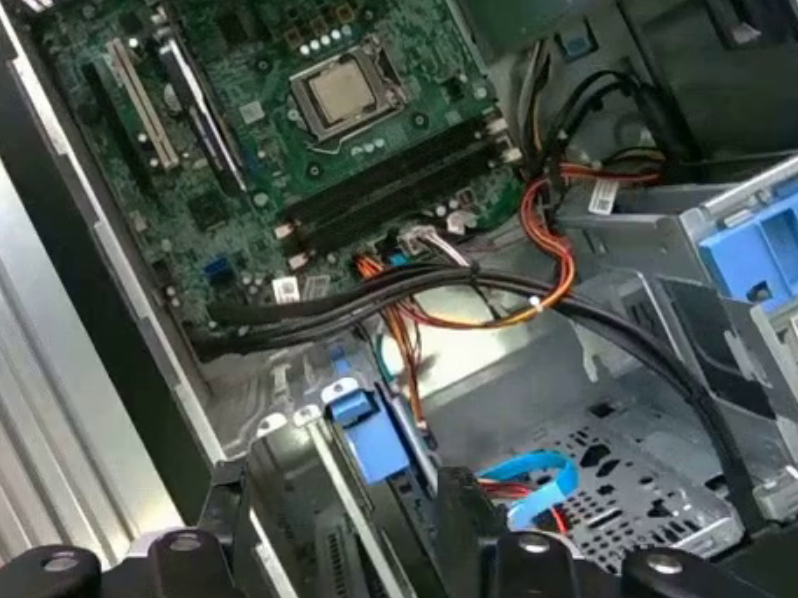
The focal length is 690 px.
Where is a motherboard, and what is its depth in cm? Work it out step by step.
Pixel: (279, 100)
Edge pixels: (109, 182), (455, 22)
Apparent size = √((455 − 109)² + (182 − 22)²) = 381 px
Actual size ≈ 24.6 cm
Distance = focal length × actual size ÷ apparent size = 690 × 24.6 ÷ 381 = 44.6 cm
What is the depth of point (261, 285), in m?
0.442
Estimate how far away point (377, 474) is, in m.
0.305
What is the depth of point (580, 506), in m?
0.381
